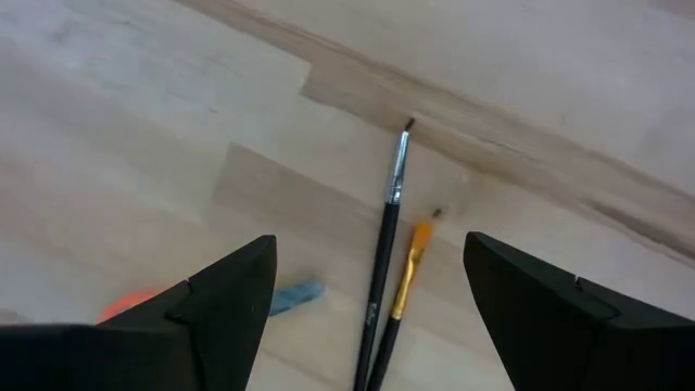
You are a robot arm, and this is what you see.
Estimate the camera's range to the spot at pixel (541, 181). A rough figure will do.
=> 15 centimetres
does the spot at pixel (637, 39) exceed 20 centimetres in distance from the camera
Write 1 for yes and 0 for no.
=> 0
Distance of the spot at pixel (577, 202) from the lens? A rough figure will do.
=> 15 centimetres
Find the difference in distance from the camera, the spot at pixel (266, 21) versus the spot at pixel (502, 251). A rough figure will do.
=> 5 centimetres
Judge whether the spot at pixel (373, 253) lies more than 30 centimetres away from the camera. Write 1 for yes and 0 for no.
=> 0
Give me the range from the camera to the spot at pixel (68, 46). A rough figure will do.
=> 16 centimetres
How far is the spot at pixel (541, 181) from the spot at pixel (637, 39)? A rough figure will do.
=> 6 centimetres
